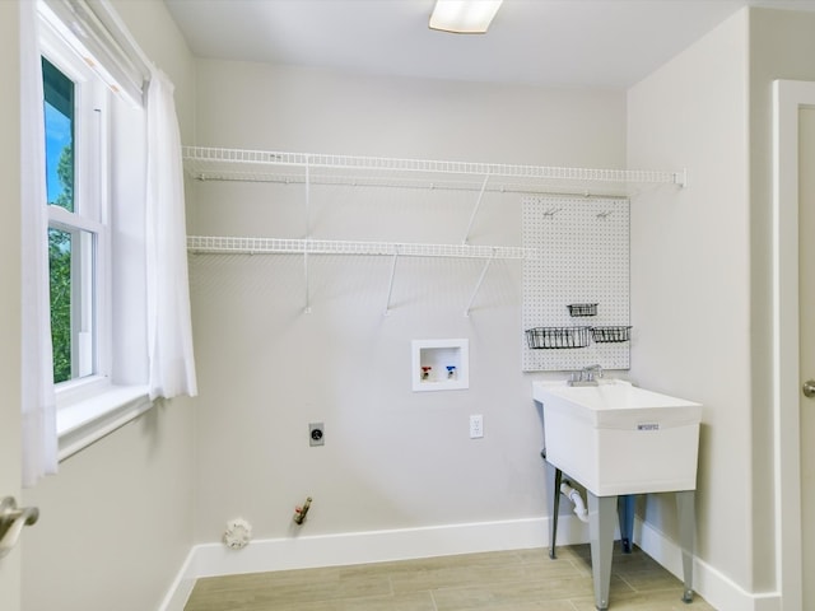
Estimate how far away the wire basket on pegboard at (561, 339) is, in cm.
232.2
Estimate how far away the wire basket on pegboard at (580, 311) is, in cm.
231.8
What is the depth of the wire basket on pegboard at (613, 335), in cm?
236.1
